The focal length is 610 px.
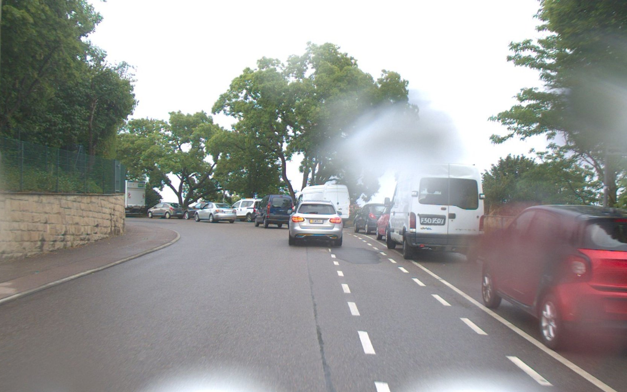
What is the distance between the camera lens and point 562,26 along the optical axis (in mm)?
8161

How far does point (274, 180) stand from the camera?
57555mm

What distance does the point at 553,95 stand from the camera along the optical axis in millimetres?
18870

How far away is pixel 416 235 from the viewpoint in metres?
15.4

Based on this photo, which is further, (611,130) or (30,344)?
(611,130)

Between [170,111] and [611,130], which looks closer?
[611,130]

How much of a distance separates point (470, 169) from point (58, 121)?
45.3 ft

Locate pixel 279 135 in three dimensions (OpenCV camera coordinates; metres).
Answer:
(-2.78, -4.69, 49.96)

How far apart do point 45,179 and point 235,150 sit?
40422 mm

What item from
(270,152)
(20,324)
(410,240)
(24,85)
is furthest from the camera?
(270,152)

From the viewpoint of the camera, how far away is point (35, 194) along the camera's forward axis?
16778 millimetres

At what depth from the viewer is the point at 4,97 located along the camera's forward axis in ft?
50.4

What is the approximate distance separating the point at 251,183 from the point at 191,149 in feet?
25.2

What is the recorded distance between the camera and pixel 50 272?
42.9 ft

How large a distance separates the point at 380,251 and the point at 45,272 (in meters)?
9.46

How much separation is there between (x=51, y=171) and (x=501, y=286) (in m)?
17.4

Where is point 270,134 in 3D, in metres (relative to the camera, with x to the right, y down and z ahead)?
(-3.45, -4.72, 49.34)

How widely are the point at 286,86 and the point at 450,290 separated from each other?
36.2 m

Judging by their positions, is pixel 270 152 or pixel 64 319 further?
pixel 270 152

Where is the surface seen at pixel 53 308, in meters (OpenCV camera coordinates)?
(-3.84, 1.58, 9.16)

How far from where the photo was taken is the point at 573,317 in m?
6.35

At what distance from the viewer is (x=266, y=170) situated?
55711mm

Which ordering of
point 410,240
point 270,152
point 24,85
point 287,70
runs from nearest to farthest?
point 410,240, point 24,85, point 287,70, point 270,152
